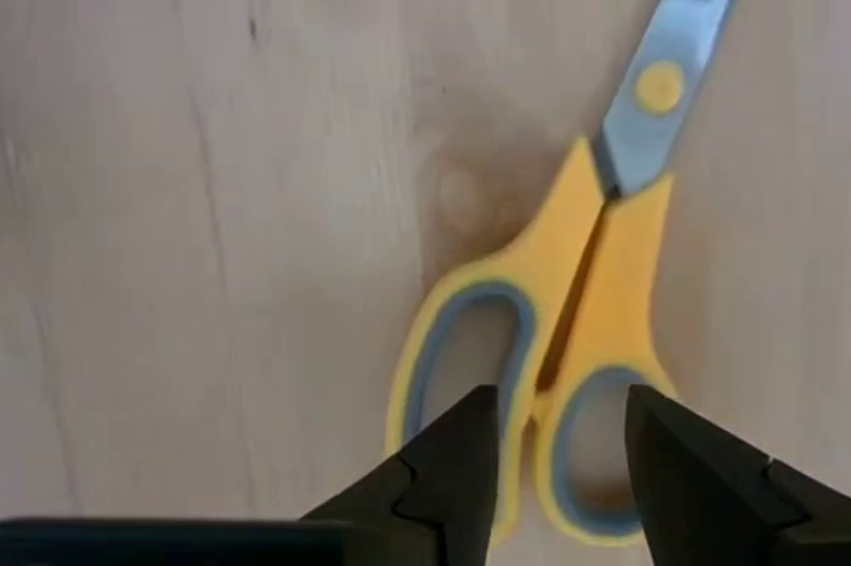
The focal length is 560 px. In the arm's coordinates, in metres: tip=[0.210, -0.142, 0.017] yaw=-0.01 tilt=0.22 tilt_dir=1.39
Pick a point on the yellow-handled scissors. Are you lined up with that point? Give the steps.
Yellow-handled scissors: at (544, 386)
Spot straight below the gripper: (539, 393)
Offset right in the picture ≈ 0.001 m
Offset up in the picture ≈ 0.001 m
Picture right, in the arm's axes = (cos(yaw), sin(yaw)) = (cos(-0.01), sin(-0.01)) = (1.000, -0.010)
Picture up, in the arm's axes = (-sin(yaw), cos(yaw)) = (0.010, 1.000)
Move = offset right * picture right + offset up * picture up = 0.001 * (1.000, -0.010) + 0.001 * (0.010, 1.000) = (0.001, 0.001) m
Goal = tip + move = (0.210, -0.142) + (0.001, 0.001) = (0.211, -0.141) m
Length of the move = sqrt(0.001^2 + 0.001^2) = 0.001 m
Lined up (within 0.02 m)? 0.001 < 0.02, so yes
